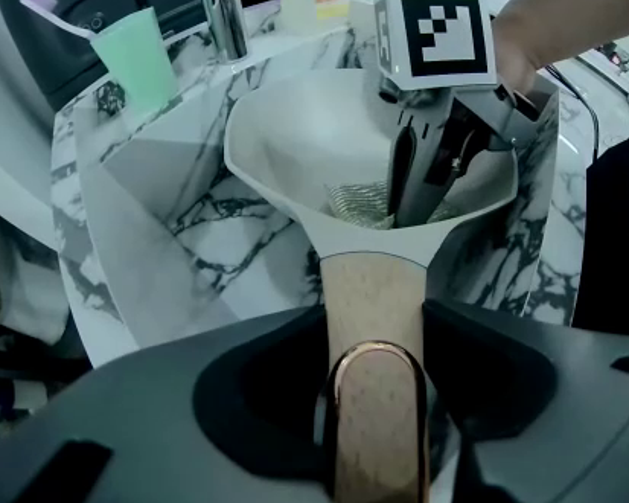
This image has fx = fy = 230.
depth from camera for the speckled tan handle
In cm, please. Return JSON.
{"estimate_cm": 10.3}
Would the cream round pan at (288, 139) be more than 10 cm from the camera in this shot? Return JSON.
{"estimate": true}
